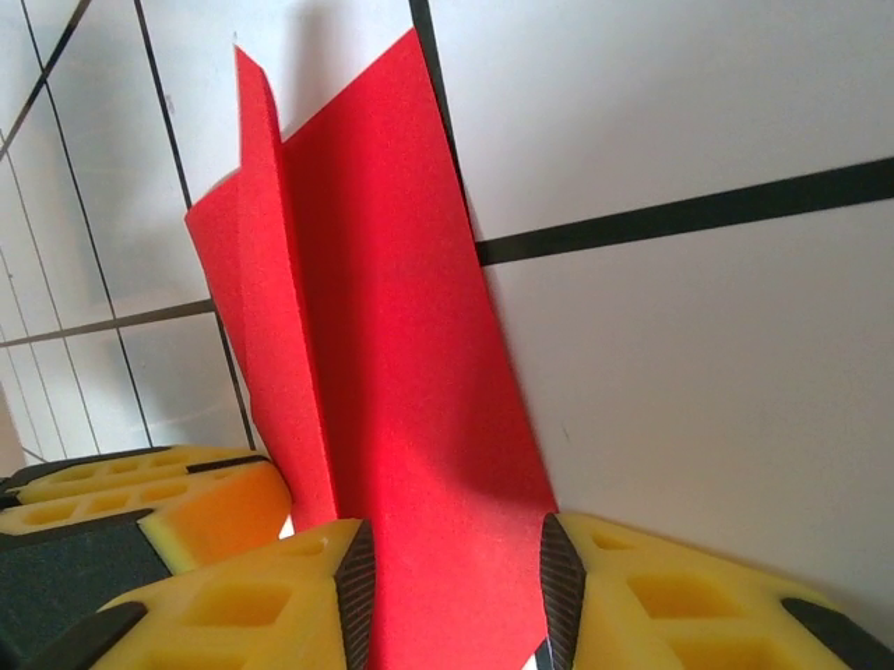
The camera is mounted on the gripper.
The end effector points straight at the red paper at (433, 450) after shifting 0.5 centimetres left and 0.6 centimetres up.
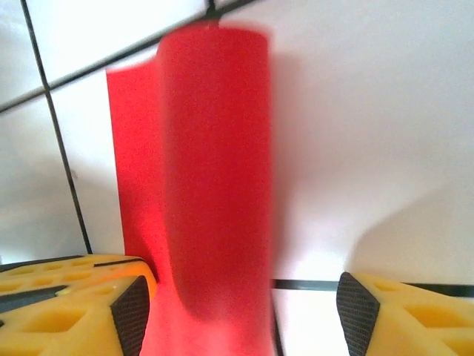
The end effector points straight at the red sheet at (189, 110) after shifting 1.6 centimetres left and 5.2 centimetres up.
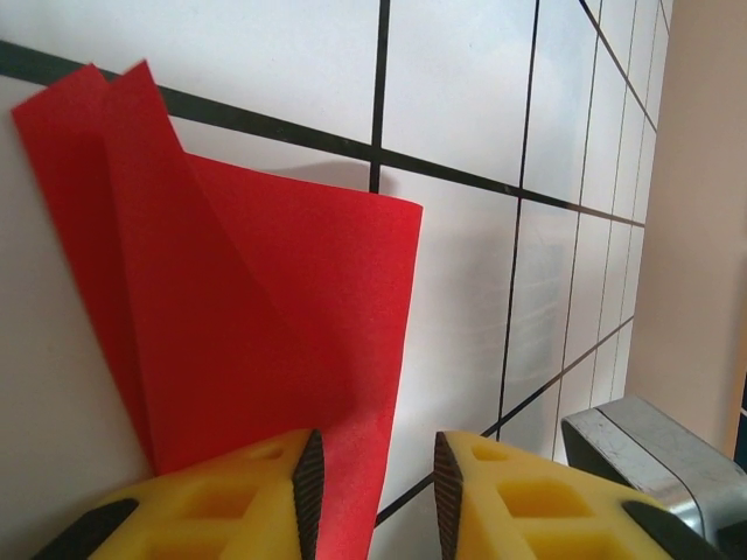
The end effector points straight at the red paper at (245, 292) after shifting 2.3 centimetres left and 3.6 centimetres up.
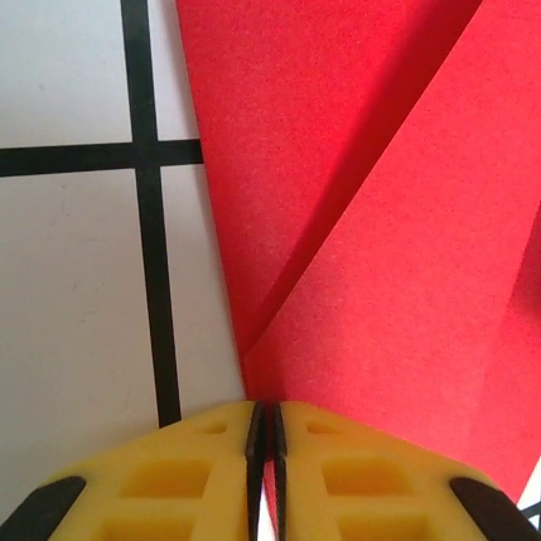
The end effector points straight at the red paper at (395, 127) after shifting 2.3 centimetres right and 5.0 centimetres up.
